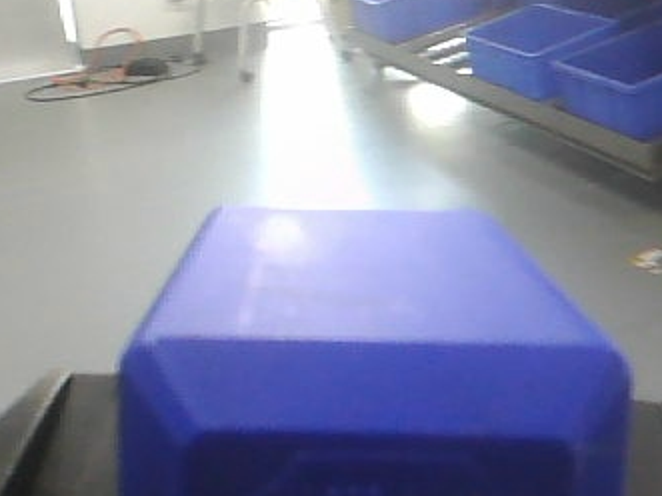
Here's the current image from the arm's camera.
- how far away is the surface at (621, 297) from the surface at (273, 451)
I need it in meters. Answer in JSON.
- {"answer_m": 2.28}
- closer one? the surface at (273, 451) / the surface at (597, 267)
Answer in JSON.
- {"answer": "surface at (273, 451)"}
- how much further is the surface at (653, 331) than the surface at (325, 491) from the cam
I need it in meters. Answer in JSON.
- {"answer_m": 2.03}
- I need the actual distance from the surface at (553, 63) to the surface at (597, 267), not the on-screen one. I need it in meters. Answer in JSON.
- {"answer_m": 0.68}
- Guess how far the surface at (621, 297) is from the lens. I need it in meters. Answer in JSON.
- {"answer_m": 2.25}
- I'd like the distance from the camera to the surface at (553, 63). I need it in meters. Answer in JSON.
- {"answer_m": 2.76}
